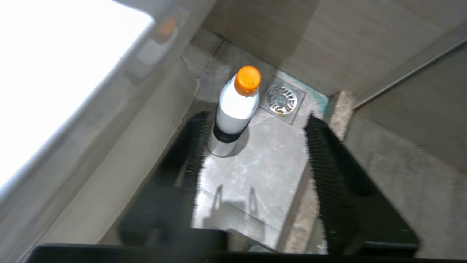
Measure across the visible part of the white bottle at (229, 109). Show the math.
Actual span ≈ 5.1 cm
Opposite edges: (217, 106), (251, 115)
Apparent span = √((251 - 217)² + (115 - 106)²) = 35 px
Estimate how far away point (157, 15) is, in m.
0.126
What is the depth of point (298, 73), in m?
0.605
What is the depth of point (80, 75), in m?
0.112
